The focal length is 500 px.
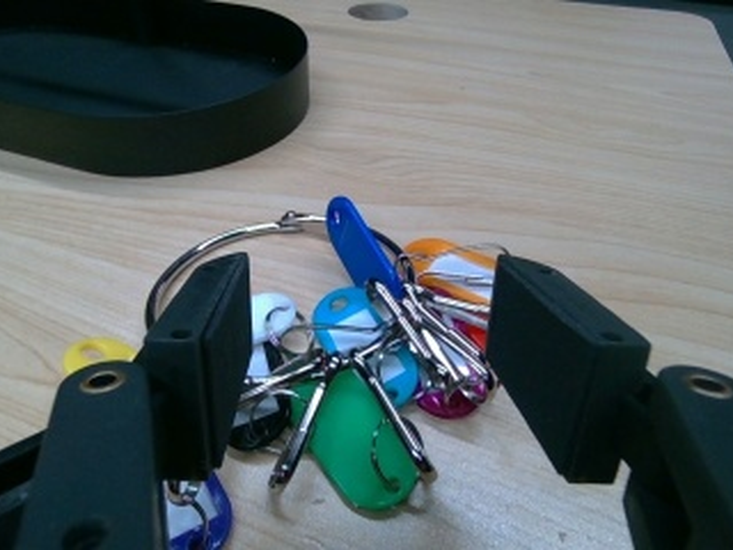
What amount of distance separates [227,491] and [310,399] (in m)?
0.03

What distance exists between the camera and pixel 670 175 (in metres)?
0.24

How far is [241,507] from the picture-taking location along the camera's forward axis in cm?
11.9

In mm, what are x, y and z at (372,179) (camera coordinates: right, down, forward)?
(2, -43, 227)

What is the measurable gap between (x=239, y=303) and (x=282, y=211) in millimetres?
119

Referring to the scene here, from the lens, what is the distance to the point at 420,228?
20.3cm

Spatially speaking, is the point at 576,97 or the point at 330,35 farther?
the point at 330,35

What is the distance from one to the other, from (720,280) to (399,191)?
12.4 cm

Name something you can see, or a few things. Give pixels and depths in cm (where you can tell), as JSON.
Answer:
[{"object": "ring", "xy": [211, 246]}, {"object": "keys", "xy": [360, 344], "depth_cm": 14.3}]

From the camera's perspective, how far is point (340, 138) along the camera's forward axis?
0.25 metres

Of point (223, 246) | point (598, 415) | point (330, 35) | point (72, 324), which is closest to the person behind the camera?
point (598, 415)

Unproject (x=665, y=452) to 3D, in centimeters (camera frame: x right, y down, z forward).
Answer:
(3.6, 2.2, 6.4)

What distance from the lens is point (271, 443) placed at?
0.13 metres

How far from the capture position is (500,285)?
98mm

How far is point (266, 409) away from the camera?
5.17 inches

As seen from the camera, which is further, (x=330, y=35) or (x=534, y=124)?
(x=330, y=35)

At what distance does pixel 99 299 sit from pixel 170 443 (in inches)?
4.55

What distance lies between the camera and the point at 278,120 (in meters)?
0.24
